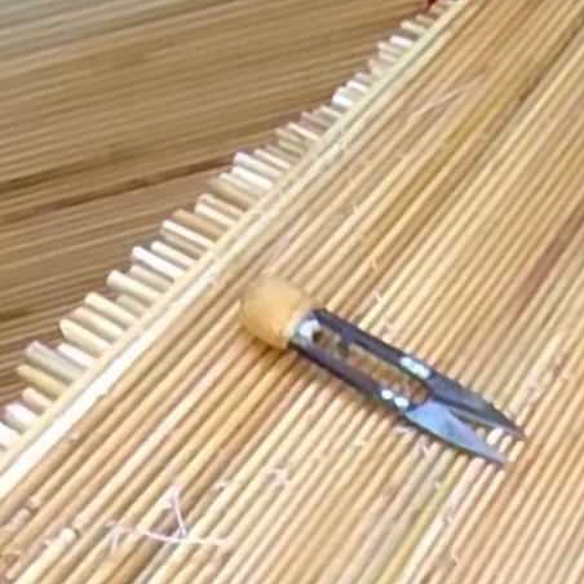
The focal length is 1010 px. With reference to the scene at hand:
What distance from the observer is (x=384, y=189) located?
406 mm

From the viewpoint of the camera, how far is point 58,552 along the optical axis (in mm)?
304

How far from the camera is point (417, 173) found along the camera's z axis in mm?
411

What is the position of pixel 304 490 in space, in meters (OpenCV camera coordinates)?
(0.004, 0.062, 0.318)

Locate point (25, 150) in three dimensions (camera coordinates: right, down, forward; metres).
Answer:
(-0.185, -0.098, 0.696)

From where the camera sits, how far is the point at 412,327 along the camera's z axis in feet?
1.19

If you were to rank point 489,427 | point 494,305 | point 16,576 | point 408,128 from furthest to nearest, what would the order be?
point 408,128 → point 494,305 → point 489,427 → point 16,576

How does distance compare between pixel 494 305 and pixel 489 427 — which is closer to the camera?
pixel 489 427

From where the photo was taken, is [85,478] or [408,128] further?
[408,128]

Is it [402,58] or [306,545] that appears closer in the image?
[306,545]

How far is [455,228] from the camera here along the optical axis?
0.39 m

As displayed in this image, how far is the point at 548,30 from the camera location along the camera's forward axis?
0.47 m

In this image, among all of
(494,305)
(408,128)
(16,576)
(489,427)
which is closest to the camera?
(16,576)

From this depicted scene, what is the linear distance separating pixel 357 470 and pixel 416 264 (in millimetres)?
93

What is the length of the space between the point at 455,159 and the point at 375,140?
0.03 meters

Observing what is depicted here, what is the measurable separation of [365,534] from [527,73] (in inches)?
9.42

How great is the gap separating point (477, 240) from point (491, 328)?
4.3cm

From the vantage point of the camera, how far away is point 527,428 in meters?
0.33

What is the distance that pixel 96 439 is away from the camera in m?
0.33

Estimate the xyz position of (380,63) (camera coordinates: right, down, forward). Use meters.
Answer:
(0.041, -0.106, 0.465)

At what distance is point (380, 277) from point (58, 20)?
0.39 metres

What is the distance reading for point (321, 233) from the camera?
15.40 inches
